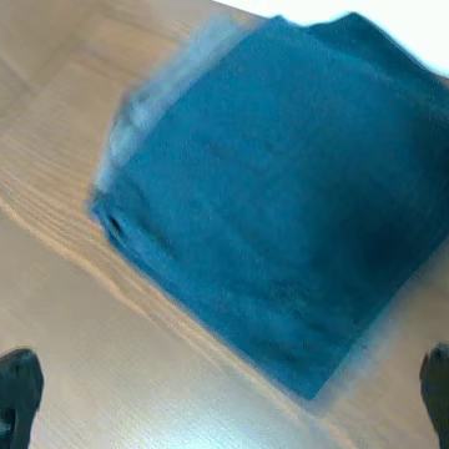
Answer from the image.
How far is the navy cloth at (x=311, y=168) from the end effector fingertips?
26.6 cm
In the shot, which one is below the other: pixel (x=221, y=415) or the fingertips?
pixel (x=221, y=415)
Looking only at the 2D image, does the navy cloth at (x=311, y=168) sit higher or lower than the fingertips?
higher
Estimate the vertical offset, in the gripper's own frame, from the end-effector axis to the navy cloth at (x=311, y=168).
down: 3.5 cm
